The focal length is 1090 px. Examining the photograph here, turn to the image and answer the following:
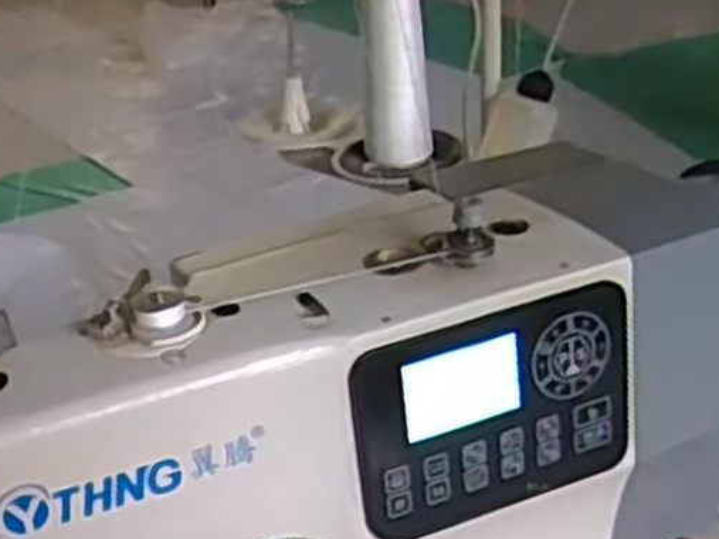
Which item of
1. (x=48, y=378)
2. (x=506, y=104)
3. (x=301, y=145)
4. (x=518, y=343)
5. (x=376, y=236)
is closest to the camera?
(x=48, y=378)

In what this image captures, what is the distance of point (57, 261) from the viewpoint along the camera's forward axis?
185.2 cm

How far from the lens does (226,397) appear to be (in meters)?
0.466

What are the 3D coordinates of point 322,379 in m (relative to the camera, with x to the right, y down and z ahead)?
(-0.017, 0.049, 0.483)

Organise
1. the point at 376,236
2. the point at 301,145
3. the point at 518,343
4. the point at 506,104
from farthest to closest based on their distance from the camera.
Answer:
the point at 301,145 > the point at 506,104 > the point at 376,236 > the point at 518,343

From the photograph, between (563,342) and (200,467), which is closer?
(200,467)

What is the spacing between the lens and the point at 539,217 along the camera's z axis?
1.915 ft

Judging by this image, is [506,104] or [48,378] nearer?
[48,378]

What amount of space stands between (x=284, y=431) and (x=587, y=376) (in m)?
0.160

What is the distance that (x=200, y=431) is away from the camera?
0.466m

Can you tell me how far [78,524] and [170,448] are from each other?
5.1 cm

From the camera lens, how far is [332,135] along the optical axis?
106.0 cm

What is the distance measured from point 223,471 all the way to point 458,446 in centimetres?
11.8

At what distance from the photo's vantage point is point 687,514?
67.5 centimetres

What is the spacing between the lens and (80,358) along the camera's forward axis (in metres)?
0.470

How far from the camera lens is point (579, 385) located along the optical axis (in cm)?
54.6

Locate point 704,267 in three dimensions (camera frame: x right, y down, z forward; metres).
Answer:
(0.184, -0.001, 0.606)

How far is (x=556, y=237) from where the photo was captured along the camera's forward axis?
1.837 ft

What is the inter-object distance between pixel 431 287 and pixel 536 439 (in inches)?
3.82

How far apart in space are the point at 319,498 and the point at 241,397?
0.070 metres

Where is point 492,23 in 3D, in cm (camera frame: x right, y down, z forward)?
(10.4, -19.3, 87.9)

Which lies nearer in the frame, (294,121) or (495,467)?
(495,467)

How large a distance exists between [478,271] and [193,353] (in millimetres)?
146
